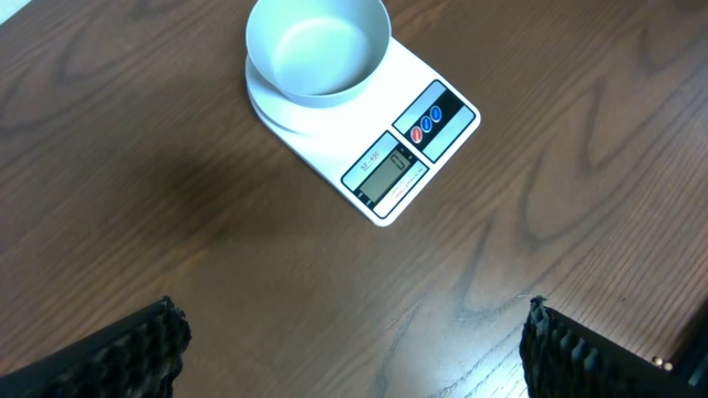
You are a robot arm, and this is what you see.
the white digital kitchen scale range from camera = 340 mm.
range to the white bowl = 341 mm.
